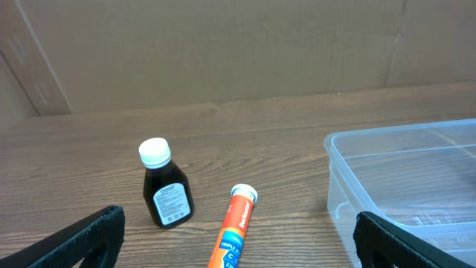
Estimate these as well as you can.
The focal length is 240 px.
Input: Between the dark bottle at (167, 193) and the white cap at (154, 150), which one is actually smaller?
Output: the white cap
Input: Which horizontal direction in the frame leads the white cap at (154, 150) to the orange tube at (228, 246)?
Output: right
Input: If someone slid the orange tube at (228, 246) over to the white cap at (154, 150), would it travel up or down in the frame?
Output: up
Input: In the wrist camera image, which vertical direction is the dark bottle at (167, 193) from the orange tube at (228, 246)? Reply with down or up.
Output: up
